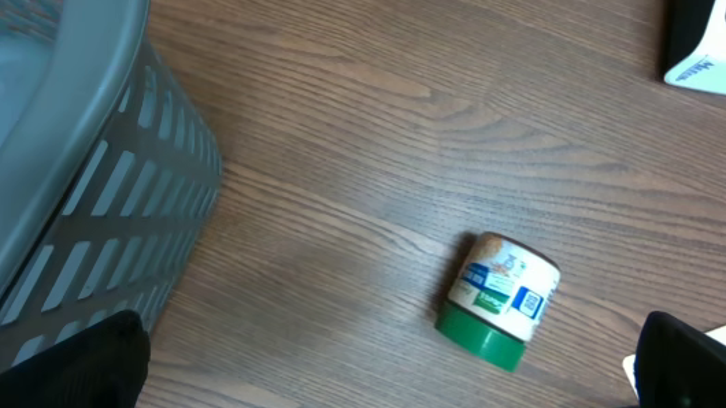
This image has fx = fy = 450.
width across the jar at (x=500, y=297) (inches): 2.5
the jar at (x=500, y=297)/the grey slatted basket at (x=41, y=140) closer to camera: grey slatted basket
